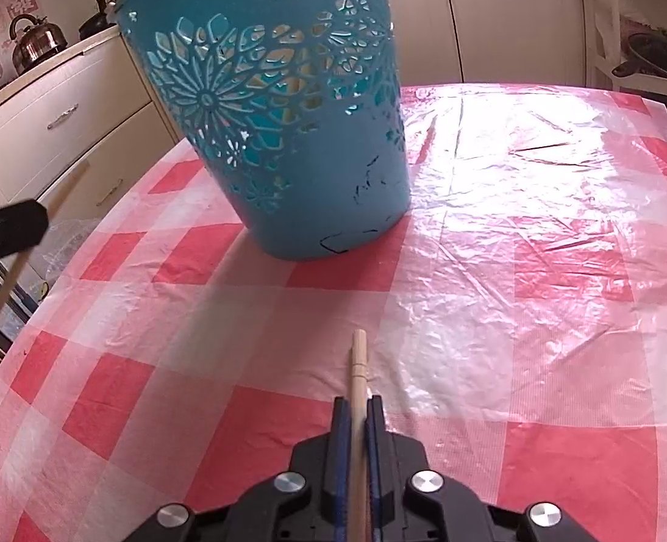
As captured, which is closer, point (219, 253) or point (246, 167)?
point (246, 167)

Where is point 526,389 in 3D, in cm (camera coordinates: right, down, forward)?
(6.6, 4.0, 11.2)

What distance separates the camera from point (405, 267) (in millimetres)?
174

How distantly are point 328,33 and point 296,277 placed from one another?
0.118 m

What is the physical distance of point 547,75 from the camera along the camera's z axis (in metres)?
0.839

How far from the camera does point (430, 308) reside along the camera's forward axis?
0.152 metres

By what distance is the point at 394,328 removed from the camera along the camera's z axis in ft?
0.491

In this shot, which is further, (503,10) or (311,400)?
(503,10)

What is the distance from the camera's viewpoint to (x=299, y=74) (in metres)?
0.127

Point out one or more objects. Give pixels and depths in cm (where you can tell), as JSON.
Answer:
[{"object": "kettle", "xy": [33, 41]}, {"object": "bench", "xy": [574, 288], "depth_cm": 13.4}]

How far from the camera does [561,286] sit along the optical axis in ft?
0.451

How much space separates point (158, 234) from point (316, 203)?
0.556 ft

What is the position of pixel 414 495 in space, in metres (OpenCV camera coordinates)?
(0.017, 0.047, 0.067)

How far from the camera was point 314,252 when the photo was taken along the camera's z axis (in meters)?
0.194

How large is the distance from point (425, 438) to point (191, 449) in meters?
0.094

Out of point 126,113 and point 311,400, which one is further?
point 126,113

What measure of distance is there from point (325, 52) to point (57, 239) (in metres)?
1.058

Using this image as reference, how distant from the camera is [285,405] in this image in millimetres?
138
